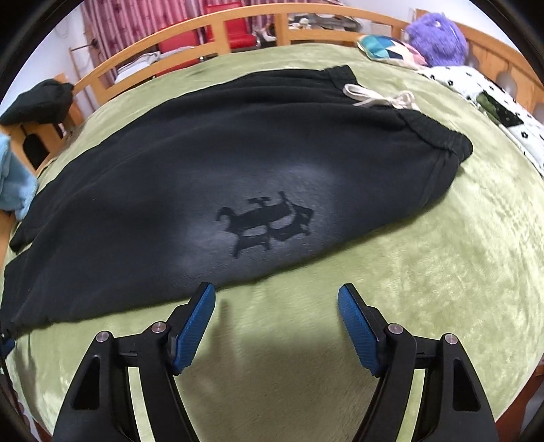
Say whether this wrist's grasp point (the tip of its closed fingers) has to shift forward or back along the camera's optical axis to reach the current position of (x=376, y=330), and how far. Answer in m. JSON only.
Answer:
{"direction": "back", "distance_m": 0.059}

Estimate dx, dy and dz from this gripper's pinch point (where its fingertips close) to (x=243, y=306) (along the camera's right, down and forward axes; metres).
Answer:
(-0.023, 0.012, 0.003)

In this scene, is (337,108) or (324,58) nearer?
(337,108)

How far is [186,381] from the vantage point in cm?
10.3

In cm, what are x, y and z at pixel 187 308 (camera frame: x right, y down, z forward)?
(-4.0, 3.4, 8.5)

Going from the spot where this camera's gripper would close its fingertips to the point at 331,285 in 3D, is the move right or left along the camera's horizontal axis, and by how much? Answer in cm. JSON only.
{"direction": "right", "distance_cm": 3.6}

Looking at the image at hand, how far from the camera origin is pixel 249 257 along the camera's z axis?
0.457 feet

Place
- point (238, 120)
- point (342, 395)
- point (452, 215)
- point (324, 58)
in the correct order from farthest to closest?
point (324, 58) > point (238, 120) > point (452, 215) > point (342, 395)

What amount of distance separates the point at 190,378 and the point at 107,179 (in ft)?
0.702

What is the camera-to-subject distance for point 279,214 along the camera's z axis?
15.5 centimetres

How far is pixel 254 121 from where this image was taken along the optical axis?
0.651 ft

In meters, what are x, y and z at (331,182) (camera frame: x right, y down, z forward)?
(0.045, -0.041, 0.165)

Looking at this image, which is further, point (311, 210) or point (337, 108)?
point (337, 108)

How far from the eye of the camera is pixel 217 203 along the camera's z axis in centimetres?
16.5

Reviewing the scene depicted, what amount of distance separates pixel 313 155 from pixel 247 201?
76mm

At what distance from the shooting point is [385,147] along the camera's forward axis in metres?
0.185

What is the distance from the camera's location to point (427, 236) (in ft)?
0.470

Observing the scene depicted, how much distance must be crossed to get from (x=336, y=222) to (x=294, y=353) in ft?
0.299

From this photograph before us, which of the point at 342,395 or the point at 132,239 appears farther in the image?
the point at 132,239

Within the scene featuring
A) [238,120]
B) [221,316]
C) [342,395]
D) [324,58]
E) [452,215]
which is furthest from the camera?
[324,58]

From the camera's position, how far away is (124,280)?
13.7 centimetres

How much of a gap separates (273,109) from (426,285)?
0.222 meters

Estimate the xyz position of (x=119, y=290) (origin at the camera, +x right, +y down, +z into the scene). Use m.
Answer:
(-0.128, 0.047, 0.132)

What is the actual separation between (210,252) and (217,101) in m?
0.270

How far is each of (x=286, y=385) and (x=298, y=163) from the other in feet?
0.562

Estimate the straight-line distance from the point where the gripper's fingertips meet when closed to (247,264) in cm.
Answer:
2.7

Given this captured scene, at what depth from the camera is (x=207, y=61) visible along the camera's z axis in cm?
63.1
